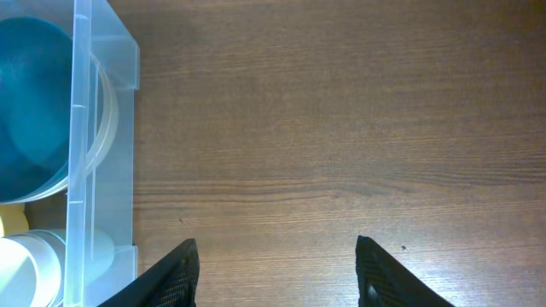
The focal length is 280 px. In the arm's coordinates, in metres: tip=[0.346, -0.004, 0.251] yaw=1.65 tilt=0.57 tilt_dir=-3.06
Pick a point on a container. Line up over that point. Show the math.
Container: pixel (105, 47)
Where the gripper would land: (271, 208)
Offset right in the image ≈ -0.179 m
Offset up in the image ≈ 0.172 m
Image right, in the arm's axes = (cos(yaw), sin(yaw)) = (cos(1.65), sin(1.65)) = (-0.079, 0.997)
Image up, in the arm's axes = (-sin(yaw), cos(yaw)) = (-0.997, -0.079)
Move = offset right × image right + offset up × image up = -0.179 × (-0.079, 0.997) + 0.172 × (-0.997, -0.079) = (-0.157, -0.192) m
New position = tip + move = (0.346, -0.004) + (-0.157, -0.192) = (0.189, -0.196) m
Length of the move = √((-0.157)² + (-0.192)²) = 0.248 m
Lined up already (within 0.02 m)? 0.248 ≥ 0.02, so no
